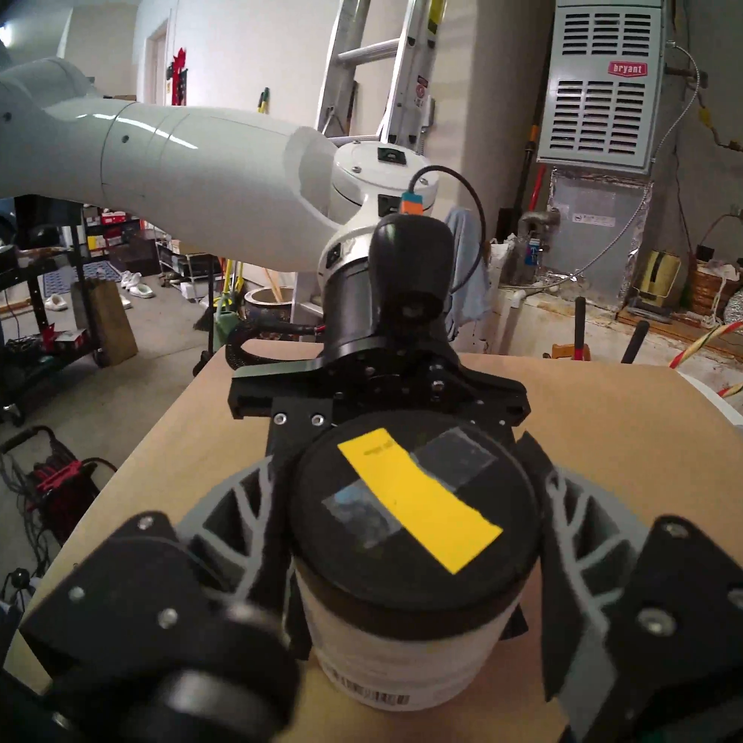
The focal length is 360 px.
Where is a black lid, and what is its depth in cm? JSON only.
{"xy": [389, 589], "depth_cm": 7.0}
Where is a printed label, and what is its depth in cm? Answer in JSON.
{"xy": [615, 68], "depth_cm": 89.5}
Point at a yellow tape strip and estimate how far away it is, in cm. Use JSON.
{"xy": [446, 524], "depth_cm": 8.3}
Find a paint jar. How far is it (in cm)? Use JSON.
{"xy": [406, 630], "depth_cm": 7.2}
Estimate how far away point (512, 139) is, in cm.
145.8
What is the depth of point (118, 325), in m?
1.749
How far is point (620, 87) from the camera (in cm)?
90.8
